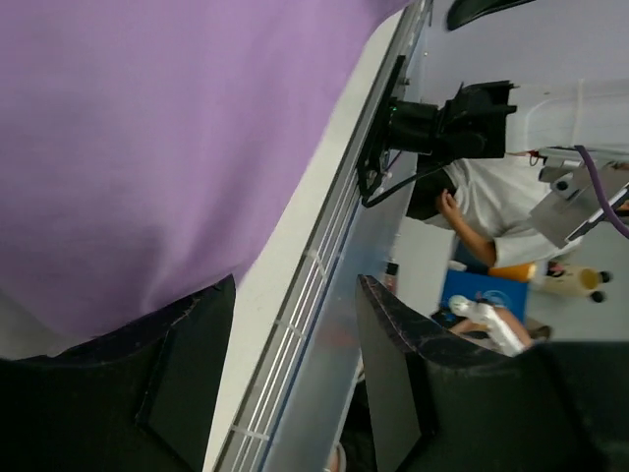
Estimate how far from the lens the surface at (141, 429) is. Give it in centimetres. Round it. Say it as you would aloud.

seven centimetres

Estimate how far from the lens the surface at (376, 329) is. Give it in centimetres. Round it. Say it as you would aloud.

ten centimetres

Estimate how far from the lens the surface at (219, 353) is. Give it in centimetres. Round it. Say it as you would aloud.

thirteen centimetres

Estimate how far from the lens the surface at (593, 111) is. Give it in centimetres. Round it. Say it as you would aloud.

thirty-nine centimetres

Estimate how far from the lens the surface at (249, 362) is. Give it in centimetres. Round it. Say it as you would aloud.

twenty-eight centimetres

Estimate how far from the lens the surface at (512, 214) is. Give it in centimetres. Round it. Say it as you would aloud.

one hundred fifty-two centimetres

